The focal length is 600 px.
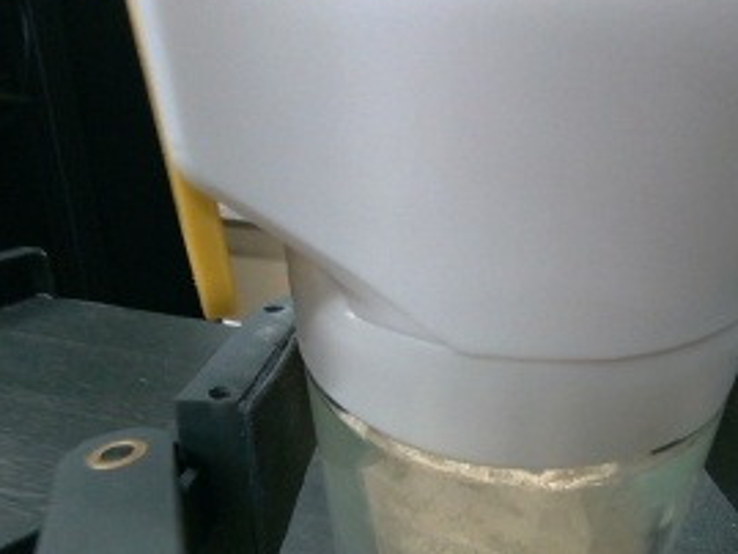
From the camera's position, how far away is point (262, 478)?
7.7 cm

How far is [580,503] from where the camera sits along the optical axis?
0.06 meters

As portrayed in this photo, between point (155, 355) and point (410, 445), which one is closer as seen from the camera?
point (410, 445)

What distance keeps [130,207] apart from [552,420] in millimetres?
1499

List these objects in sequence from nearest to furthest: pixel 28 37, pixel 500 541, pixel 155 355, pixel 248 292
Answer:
pixel 500 541
pixel 155 355
pixel 28 37
pixel 248 292

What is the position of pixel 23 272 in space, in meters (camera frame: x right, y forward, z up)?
(-0.190, 0.357, 0.002)

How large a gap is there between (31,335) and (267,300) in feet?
4.58

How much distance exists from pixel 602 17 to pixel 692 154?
0.01 meters

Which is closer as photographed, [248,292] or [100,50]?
[100,50]

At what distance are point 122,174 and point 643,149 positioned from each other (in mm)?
1510

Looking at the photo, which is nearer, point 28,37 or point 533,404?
point 533,404

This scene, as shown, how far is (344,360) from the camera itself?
0.217 ft

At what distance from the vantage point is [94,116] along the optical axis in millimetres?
1419

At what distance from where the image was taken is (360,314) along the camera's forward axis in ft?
0.20

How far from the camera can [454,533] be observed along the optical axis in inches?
2.68

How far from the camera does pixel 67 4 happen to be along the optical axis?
1.37 metres

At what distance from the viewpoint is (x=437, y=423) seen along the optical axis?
2.43 inches

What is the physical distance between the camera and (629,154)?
4.5 centimetres

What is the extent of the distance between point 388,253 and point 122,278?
1.58m

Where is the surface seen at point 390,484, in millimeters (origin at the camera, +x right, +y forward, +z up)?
(3, 70, -24)

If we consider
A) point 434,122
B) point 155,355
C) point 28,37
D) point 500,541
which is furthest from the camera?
point 28,37

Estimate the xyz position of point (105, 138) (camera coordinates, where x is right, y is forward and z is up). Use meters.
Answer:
(-0.580, 1.421, 0.308)

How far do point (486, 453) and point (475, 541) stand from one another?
0.045 ft
